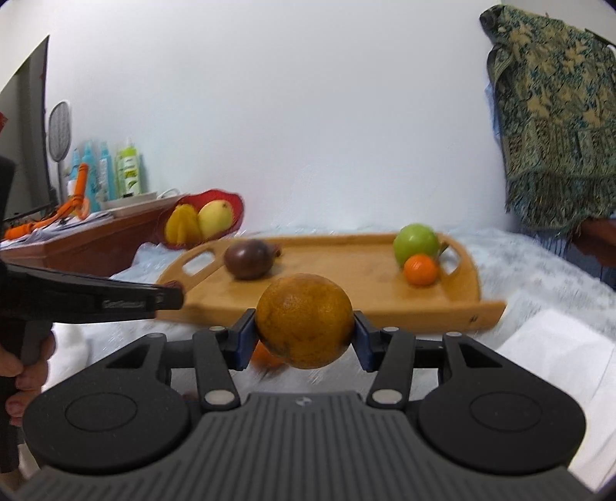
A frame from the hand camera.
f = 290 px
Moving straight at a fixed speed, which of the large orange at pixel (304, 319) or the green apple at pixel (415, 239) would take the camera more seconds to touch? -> The green apple.
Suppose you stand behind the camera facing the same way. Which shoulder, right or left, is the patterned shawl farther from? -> Left.
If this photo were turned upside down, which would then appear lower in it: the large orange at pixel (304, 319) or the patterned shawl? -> The patterned shawl.
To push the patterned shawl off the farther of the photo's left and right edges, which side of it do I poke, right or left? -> Right.
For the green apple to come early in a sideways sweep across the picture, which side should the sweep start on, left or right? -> Right.
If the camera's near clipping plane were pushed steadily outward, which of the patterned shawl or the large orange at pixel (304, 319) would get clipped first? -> The large orange.
